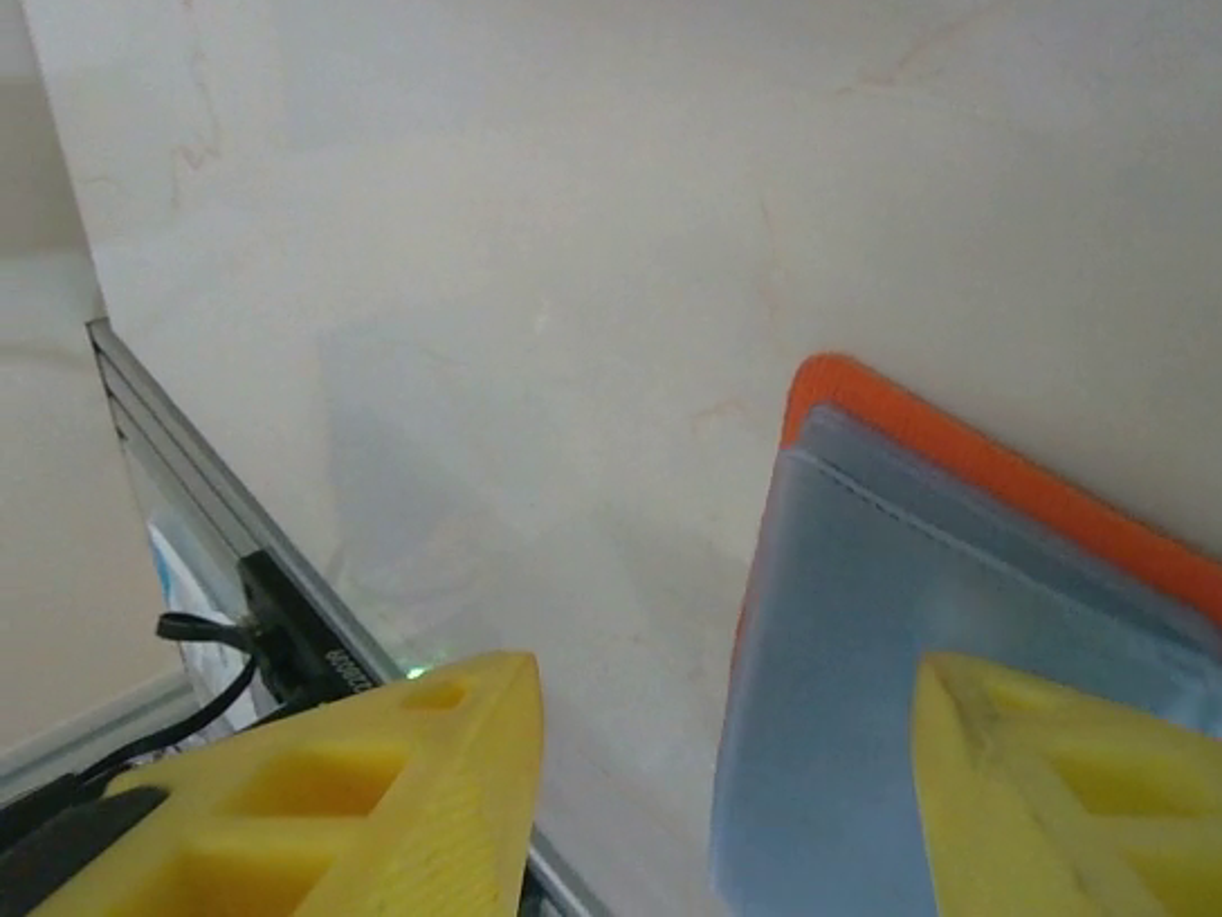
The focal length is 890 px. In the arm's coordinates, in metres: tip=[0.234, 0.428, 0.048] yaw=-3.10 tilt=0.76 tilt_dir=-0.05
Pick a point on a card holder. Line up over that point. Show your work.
Card holder: pixel (1079, 515)
Going straight down, the gripper lands at: (888, 570)
Gap right in the image ≈ 0.021 m
Gap up in the image ≈ 0.015 m
Image right, in the arm's axes = (cos(yaw), sin(yaw)) = (cos(-3.10), sin(-3.10)) = (-0.999, -0.042)
Image up, in the arm's axes = (-sin(yaw), cos(yaw)) = (0.042, -0.999)
Move = gap right × image right + gap up × image up = 0.021 × (-0.999, -0.042) + 0.015 × (0.042, -0.999) = (-0.020, -0.016) m
Goal = tip + move = (0.234, 0.428) + (-0.020, -0.016) = (0.214, 0.412) m
Length of the move = √((-0.020)² + (-0.016)²) = 0.026 m
Already lined up (within 0.02 m)? 0.026 ≥ 0.02, so no
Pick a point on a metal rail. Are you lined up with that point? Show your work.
Metal rail: pixel (192, 459)
Going straight down, the gripper lands at: (888, 570)
Gap right in the image ≈ -0.382 m
Gap up in the image ≈ -0.131 m (measured parallel to the ground, though from here the point appears above the landing spot)
Image right, in the arm's axes = (cos(yaw), sin(yaw)) = (cos(-3.10), sin(-3.10)) = (-0.999, -0.042)
Image up, in the arm's axes = (-sin(yaw), cos(yaw)) = (0.042, -0.999)
Move = gap right × image right + gap up × image up = -0.382 × (-0.999, -0.042) + (-0.131) × (0.042, -0.999) = (0.376, 0.147) m
Goal = tip + move = (0.234, 0.428) + (0.376, 0.147) = (0.610, 0.575) m
Length of the move = √(0.376² + 0.147²) = 0.404 m
Lined up (within 0.02 m)? 0.404 ≥ 0.02, so no
